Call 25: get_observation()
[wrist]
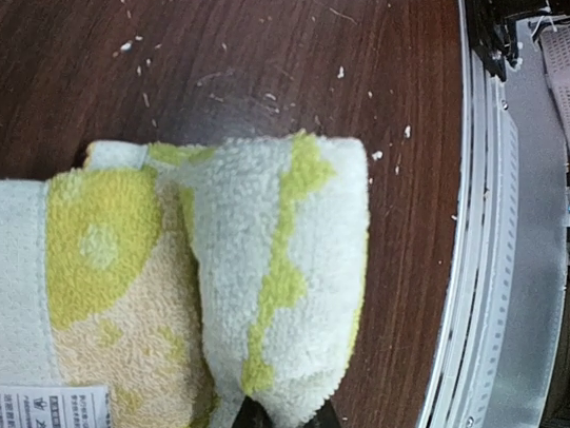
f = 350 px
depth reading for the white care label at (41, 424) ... 6 centimetres
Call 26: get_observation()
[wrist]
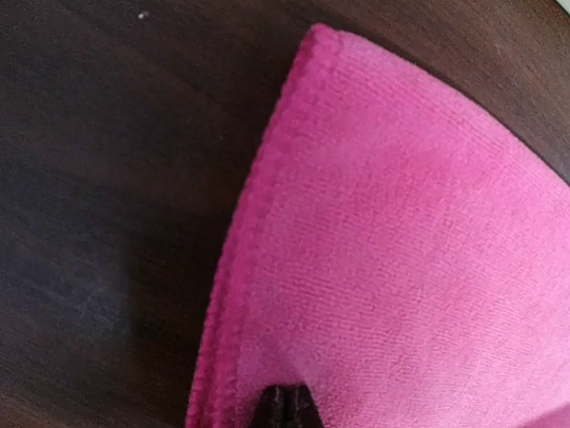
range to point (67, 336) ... 8 centimetres
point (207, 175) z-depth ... 8 centimetres
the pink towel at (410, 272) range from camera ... 9 centimetres
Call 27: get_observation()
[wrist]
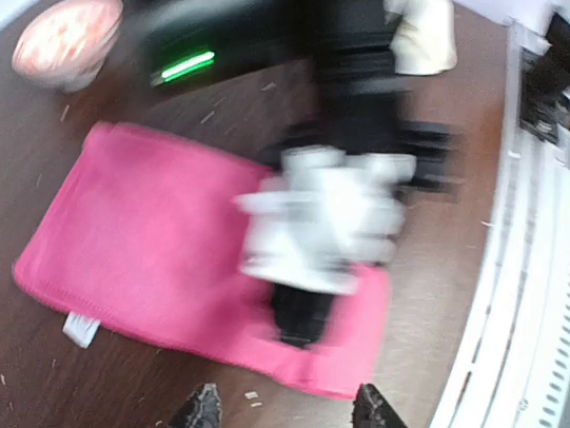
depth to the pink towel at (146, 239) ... 24 centimetres
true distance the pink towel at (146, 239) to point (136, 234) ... 1 centimetre
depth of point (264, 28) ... 12 centimetres
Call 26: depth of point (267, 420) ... 7 centimetres
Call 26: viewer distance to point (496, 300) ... 10 centimetres
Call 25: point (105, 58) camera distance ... 9 centimetres
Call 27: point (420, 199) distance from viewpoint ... 29 centimetres
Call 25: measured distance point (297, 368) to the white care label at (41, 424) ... 6 centimetres
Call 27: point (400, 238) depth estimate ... 27 centimetres
